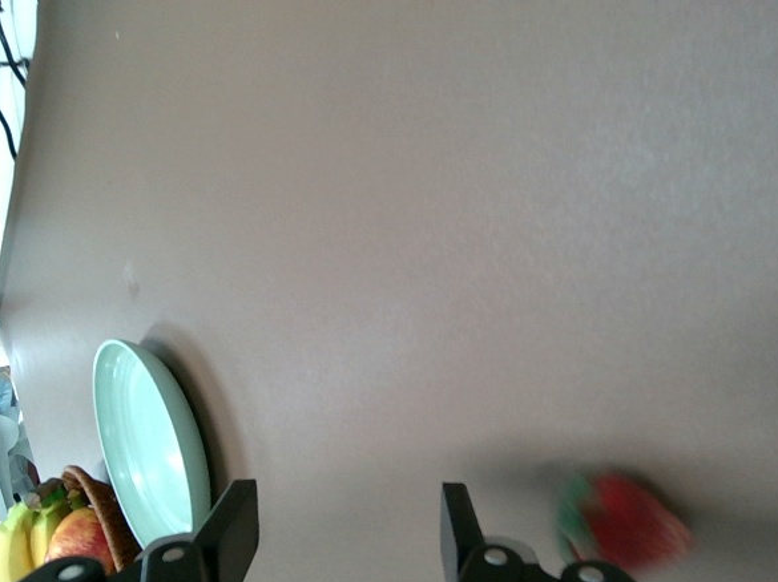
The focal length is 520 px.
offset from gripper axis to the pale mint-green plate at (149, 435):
20cm to the left / 8cm down
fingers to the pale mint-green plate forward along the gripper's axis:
30cm
